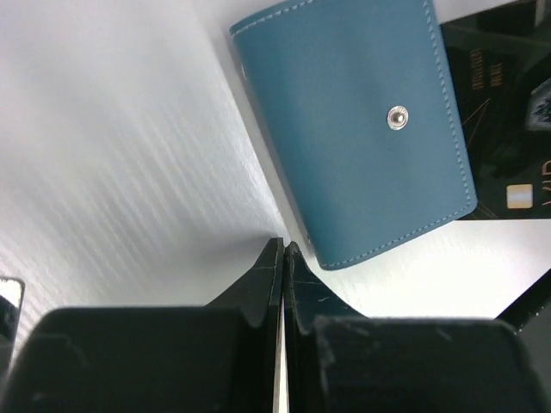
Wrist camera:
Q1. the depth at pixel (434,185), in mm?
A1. 138 mm

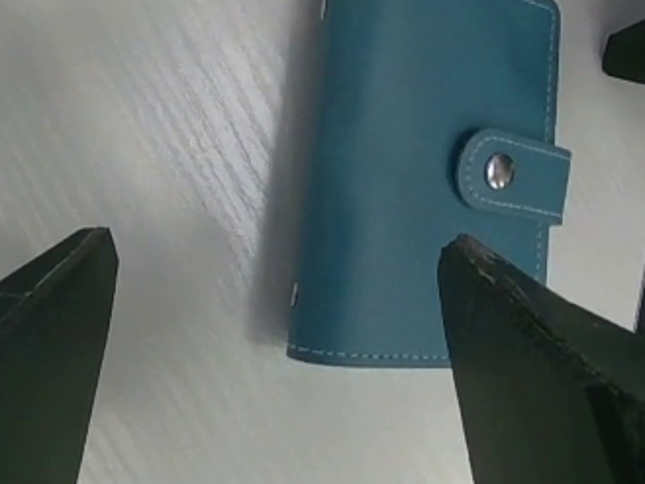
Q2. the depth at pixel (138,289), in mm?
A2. 187 mm

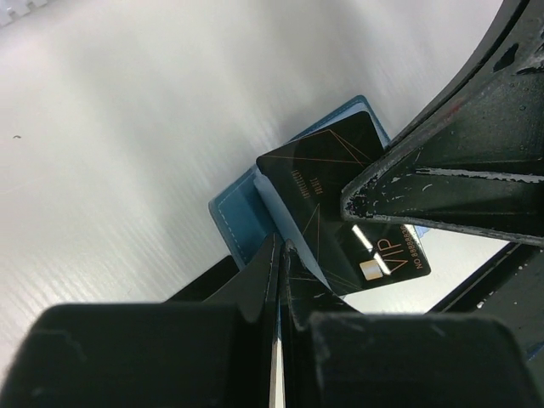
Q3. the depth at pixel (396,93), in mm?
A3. 224 mm

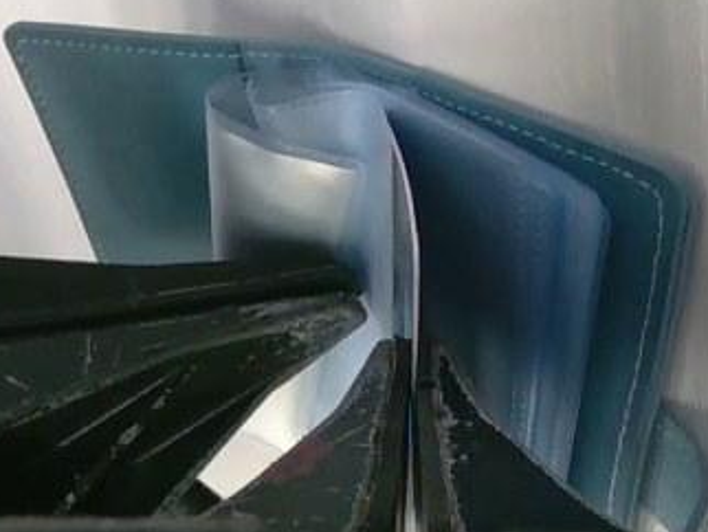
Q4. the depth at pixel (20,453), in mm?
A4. 164 mm

